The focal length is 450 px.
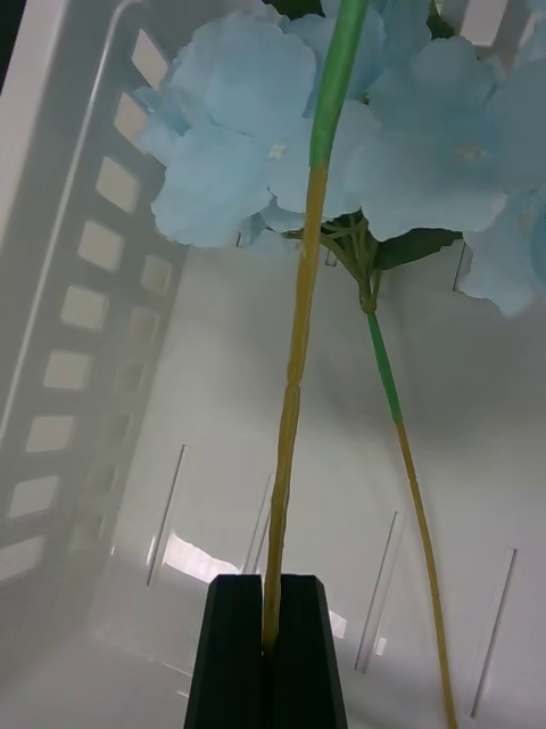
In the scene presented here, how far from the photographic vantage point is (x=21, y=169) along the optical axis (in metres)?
0.136

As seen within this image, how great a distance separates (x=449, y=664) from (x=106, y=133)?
25.6 centimetres

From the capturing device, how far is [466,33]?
19.1 cm

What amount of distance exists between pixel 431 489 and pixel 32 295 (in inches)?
7.01

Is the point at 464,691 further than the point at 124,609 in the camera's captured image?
No

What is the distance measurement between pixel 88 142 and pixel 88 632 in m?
0.219

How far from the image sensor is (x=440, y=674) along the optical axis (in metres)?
0.192

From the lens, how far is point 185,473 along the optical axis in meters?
0.223

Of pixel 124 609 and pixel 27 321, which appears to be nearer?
pixel 27 321

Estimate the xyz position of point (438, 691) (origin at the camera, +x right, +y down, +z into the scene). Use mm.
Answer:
(73, 142, 191)

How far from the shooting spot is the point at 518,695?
184 millimetres

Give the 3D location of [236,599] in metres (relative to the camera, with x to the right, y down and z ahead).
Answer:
(-0.007, 0.050, 0.094)

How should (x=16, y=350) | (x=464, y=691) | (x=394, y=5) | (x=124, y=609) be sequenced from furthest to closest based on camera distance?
1. (x=124, y=609)
2. (x=464, y=691)
3. (x=16, y=350)
4. (x=394, y=5)

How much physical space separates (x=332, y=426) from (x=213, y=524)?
0.250 ft

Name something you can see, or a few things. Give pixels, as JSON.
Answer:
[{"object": "blue hydrangea", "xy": [233, 138]}]

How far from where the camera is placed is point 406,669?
19.5 cm

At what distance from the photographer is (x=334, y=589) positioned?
204mm

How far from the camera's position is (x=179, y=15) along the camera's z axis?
17.1 cm
